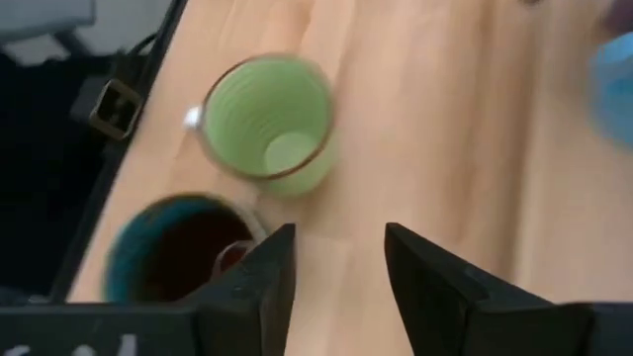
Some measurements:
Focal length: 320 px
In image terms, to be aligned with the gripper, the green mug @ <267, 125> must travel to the right.
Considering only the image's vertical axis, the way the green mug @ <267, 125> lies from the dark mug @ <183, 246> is up.
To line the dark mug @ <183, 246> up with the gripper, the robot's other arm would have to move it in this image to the right.
